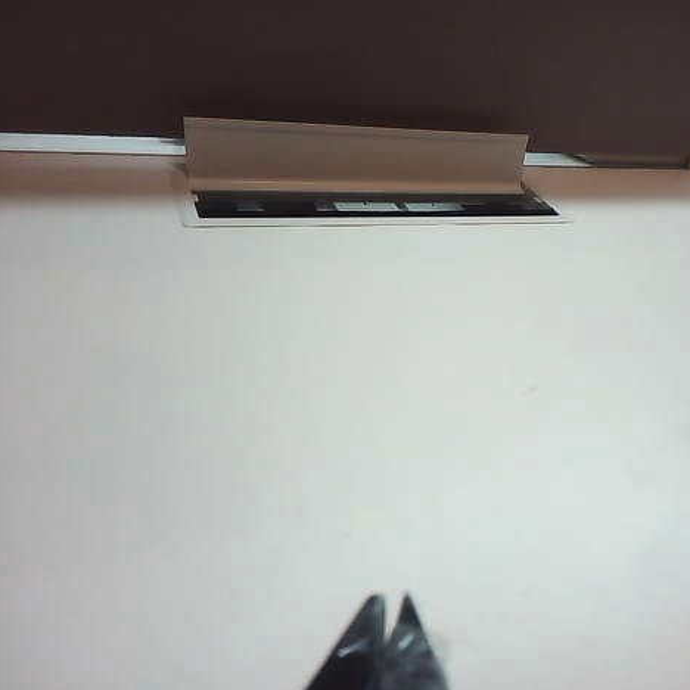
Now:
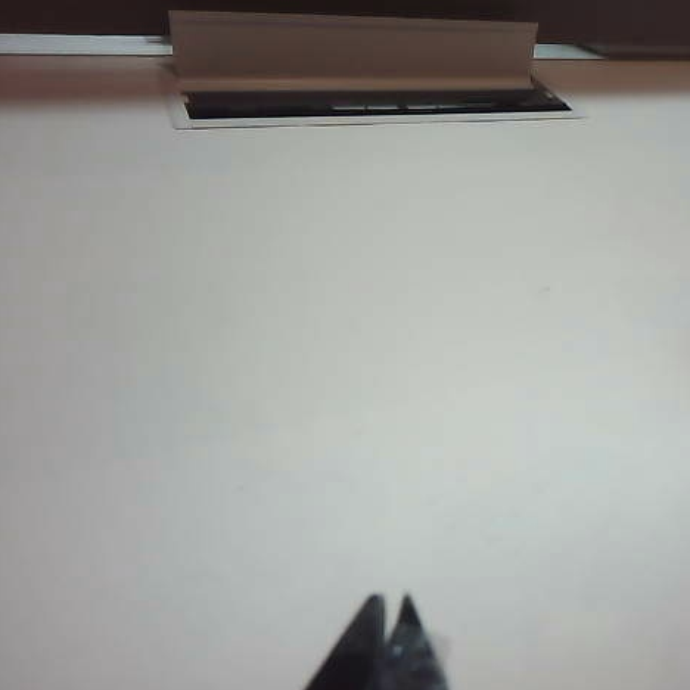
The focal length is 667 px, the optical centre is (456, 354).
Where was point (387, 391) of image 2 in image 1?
[378, 492]
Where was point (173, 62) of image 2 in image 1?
[184, 162]
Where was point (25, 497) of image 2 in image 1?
[22, 597]
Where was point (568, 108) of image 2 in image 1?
[556, 213]
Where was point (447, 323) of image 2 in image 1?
[438, 423]
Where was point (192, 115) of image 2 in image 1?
[201, 214]
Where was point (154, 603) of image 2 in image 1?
out of view
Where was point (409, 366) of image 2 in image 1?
[400, 466]
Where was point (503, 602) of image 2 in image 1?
out of view
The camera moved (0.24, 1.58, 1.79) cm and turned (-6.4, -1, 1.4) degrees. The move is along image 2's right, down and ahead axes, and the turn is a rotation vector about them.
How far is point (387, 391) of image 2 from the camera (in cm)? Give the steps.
Match in image 1: (378, 492)
Lens distortion: small
Corrected for the turn = (378, 492) rotated by (6.4, 1, -1.4) degrees = (393, 417)
Parallax in y = 417 - 391 = 26 px
Pixels from centre = 417 - 354 = 63 px
Depth = (focal length * move down - pixels from centre * move ahead) / parallax = (667 * 1.58 - 63 * 1.79) / 26 = (1053.86 - 112.77) / 26 = 941.09 / 26 = 36.2 cm
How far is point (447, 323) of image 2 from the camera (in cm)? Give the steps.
Match in image 1: (438, 423)
Lens distortion: small
Corrected for the turn = (438, 423) rotated by (6.4, 1, -1.4) degrees = (450, 349)
Parallax in y = 349 - 323 = 26 px
Pixels from centre = 349 - 354 = -5 px
Depth = (focal length * move down - pixels from centre * move ahead) / parallax = (667 * 1.58 - (-5) * 1.79) / 26 = (1053.86 - (-8.95)) / 26 = 1062.81 / 26 = 40.9 cm
